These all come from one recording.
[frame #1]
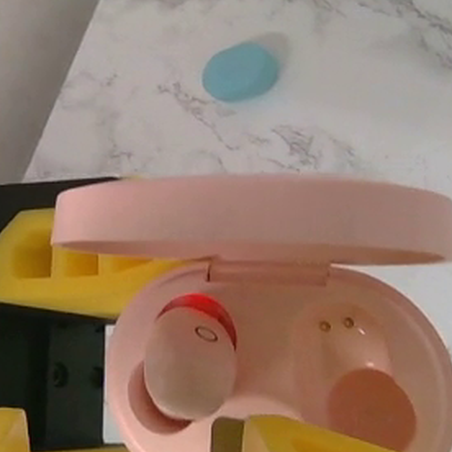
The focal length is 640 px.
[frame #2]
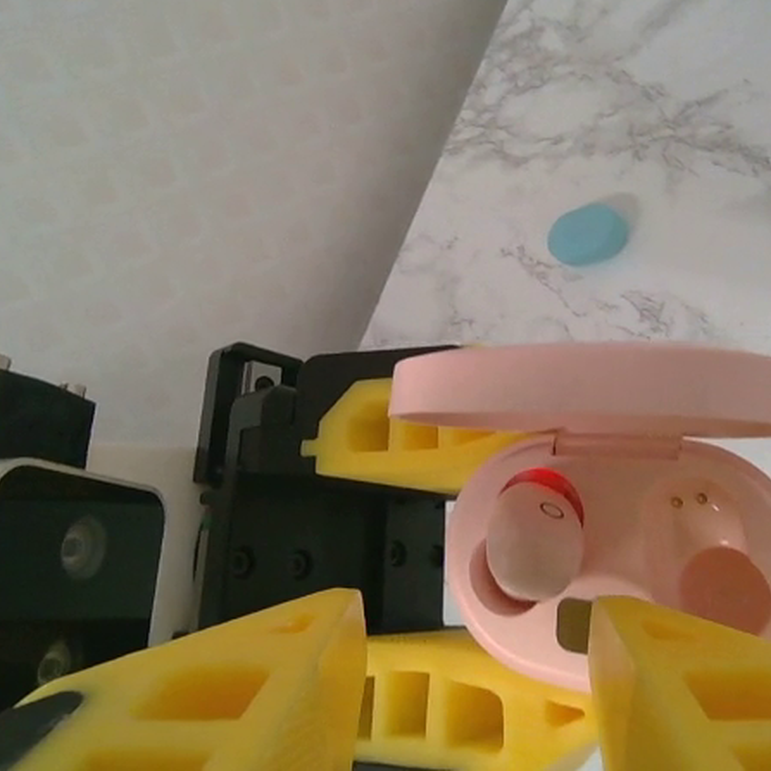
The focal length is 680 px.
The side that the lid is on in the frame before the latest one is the right.
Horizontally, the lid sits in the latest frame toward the right.
